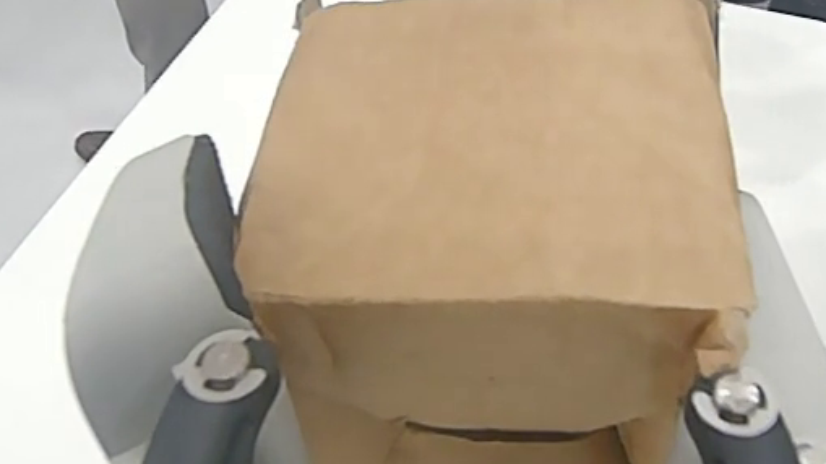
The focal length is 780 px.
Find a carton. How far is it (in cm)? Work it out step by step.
Pixel: (494, 185)
Opposite edges: (254, 307), (751, 274)
Size in pixels = √((751 - 254)² + (307 - 274)²) = 498 px
True size ≈ 6.3 cm
Distance from the camera = focal length × true size / size in pixels = 780 × 6.3 / 498 = 9.9 cm
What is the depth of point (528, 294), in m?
0.093
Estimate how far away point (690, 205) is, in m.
0.104
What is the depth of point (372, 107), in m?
0.122
